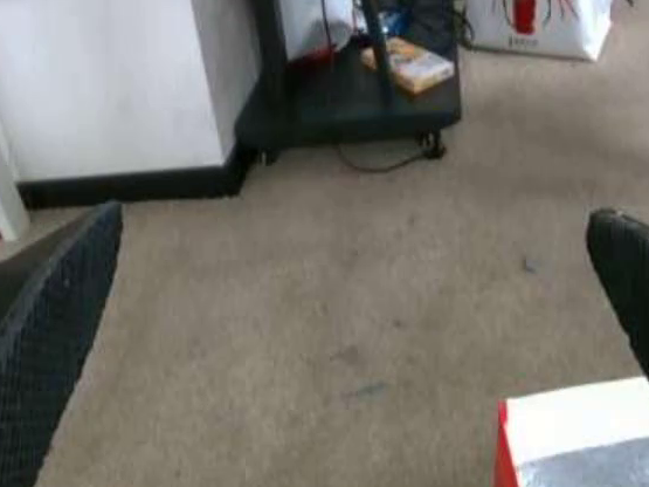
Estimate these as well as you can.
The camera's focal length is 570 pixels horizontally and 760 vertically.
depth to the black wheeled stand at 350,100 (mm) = 1037
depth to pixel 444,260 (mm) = 817
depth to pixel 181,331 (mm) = 798
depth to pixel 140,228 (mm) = 993
